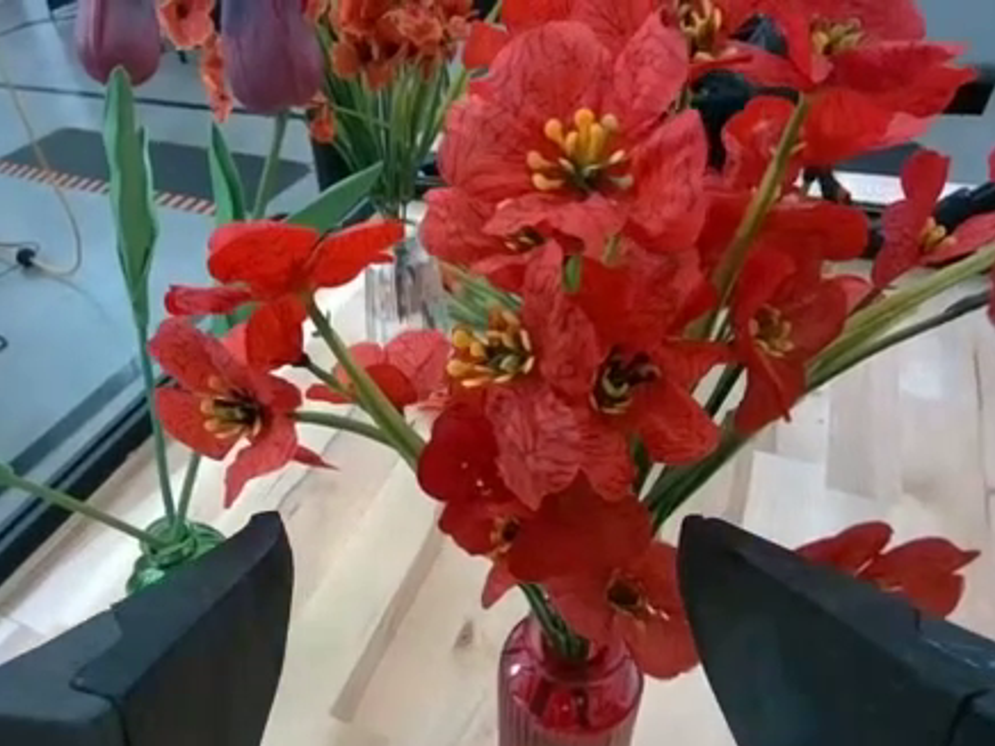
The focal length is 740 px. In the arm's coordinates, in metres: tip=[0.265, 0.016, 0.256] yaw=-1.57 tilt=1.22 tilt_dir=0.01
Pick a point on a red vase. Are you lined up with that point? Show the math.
Red vase: pixel (564, 719)
Spot straight below the gripper: below the picture
Offset right in the picture ≈ 0.032 m
Offset up in the picture ≈ 0.057 m
Picture right, in the arm's axes = (cos(yaw), sin(yaw)) = (cos(-1.57), sin(-1.57)) = (0.001, -1.000)
Picture up, in the arm's axes = (-sin(yaw), cos(yaw)) = (1.000, 0.001)
Move = offset right × picture right + offset up × picture up = 0.032 × (0.001, -1.000) + 0.057 × (1.000, 0.001) = (0.057, -0.032) m
Target = tip + move = (0.265, 0.016) + (0.057, -0.032) = (0.322, -0.016) m
Distance to move = √(0.057² + (-0.032)²) = 0.065 m
Lined up (within 0.02 m)? 0.065 ≥ 0.02, so no
